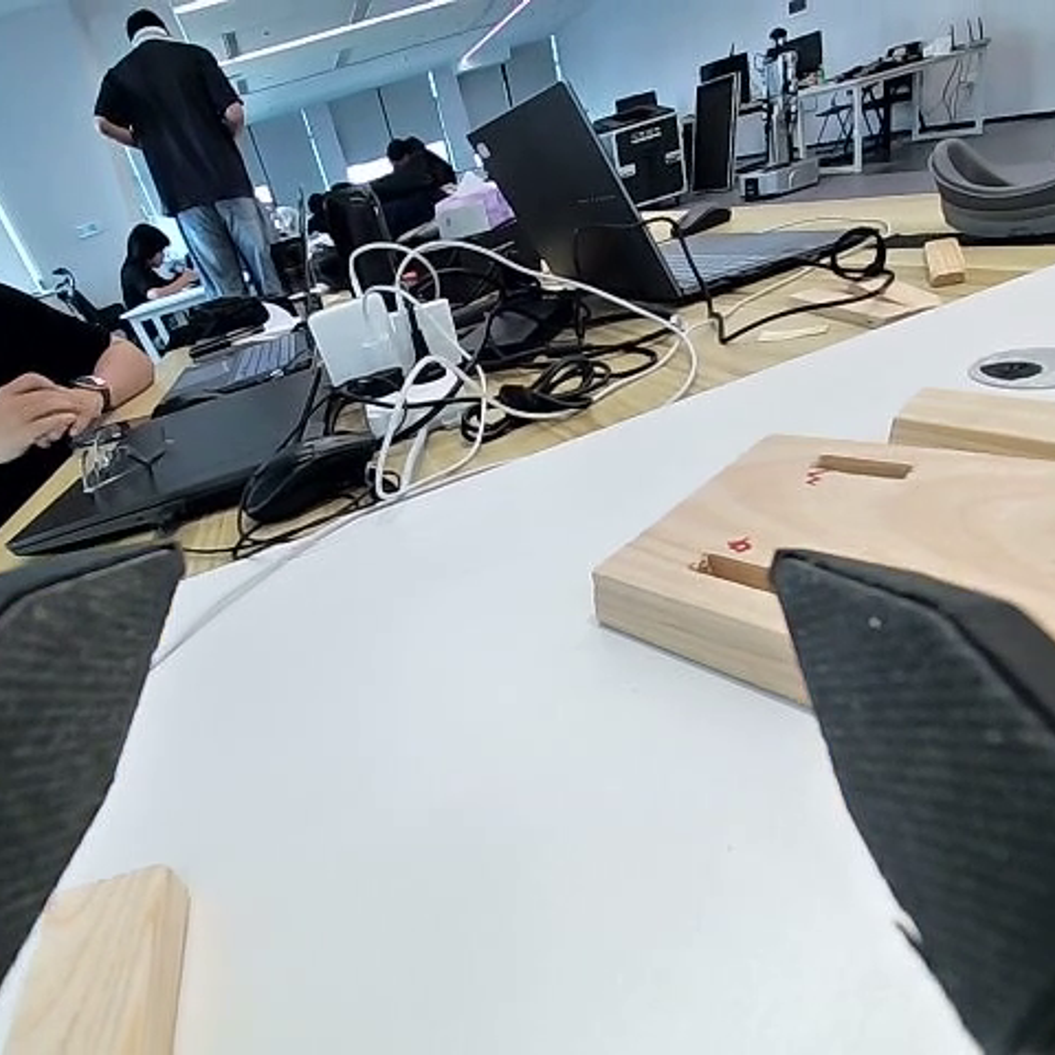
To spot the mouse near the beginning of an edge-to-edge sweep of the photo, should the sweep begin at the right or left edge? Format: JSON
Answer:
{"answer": "left"}
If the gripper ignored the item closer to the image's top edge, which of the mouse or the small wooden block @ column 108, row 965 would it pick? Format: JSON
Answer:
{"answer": "the small wooden block"}
